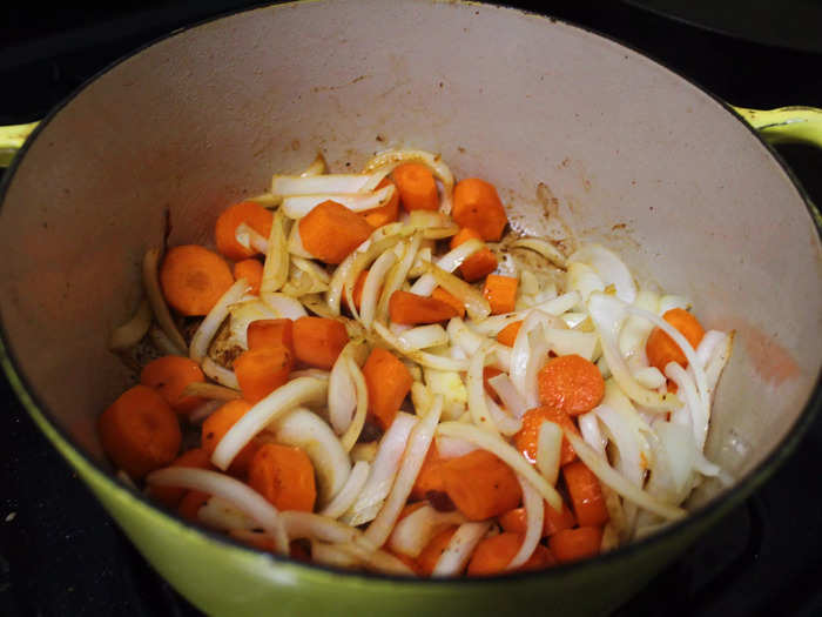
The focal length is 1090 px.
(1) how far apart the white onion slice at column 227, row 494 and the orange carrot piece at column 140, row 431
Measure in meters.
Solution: 0.045m
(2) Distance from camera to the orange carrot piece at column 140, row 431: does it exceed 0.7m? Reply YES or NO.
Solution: NO
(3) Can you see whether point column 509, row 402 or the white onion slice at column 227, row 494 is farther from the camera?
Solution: point column 509, row 402
